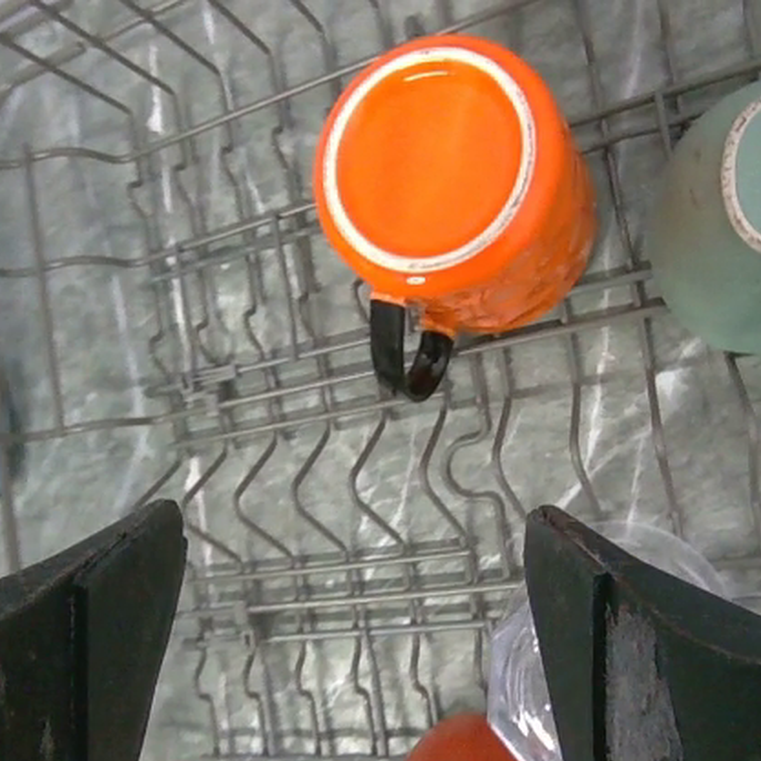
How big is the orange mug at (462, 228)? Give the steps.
True size: about 10.7 cm
Endpoints: (384, 56), (507, 328)
Size in pixels = sqrt((507 - 384)^2 + (328 - 56)^2) = 299 px
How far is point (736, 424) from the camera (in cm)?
27.6
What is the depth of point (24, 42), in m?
0.418
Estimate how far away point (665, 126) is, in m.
0.276
